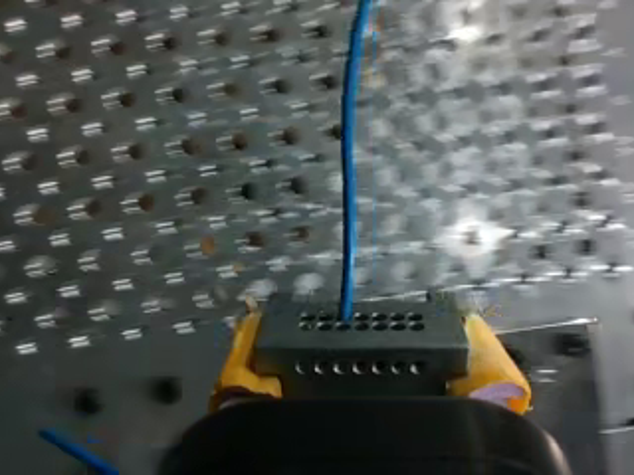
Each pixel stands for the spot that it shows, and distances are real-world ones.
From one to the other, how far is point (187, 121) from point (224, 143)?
16mm

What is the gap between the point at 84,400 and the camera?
0.780ft

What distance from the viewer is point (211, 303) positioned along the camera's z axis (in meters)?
0.240

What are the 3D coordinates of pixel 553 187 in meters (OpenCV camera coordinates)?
(0.100, -0.021, 0.249)

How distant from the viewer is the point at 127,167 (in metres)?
0.236

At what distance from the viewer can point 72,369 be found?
9.33 inches

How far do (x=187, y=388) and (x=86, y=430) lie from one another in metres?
0.041

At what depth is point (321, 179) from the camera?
0.793 feet

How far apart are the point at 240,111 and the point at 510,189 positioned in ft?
0.377

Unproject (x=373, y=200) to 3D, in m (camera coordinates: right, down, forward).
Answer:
(0.023, -0.015, 0.243)

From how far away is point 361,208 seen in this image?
0.798ft

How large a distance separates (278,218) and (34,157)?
0.094 m

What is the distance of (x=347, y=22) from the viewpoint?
0.240 meters

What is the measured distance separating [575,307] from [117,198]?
19.4cm

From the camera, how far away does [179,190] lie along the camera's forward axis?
9.35 inches

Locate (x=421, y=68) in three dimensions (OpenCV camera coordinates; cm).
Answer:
(4.2, -6.9, 24.3)

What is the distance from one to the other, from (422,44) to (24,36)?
15.2 cm

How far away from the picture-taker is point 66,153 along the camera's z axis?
0.768 feet
